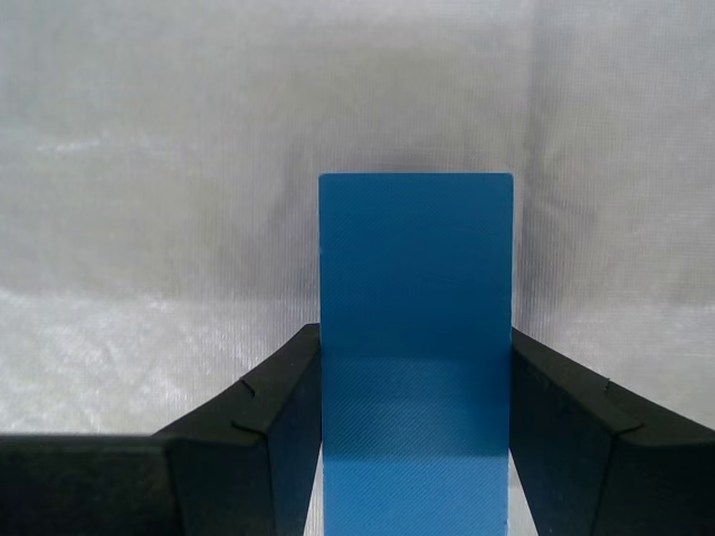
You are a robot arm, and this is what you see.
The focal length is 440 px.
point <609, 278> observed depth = 0.132 metres
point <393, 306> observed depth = 0.091 metres
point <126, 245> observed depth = 0.132 metres
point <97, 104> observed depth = 0.129 metres
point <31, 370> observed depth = 0.136 metres
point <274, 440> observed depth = 0.061 metres
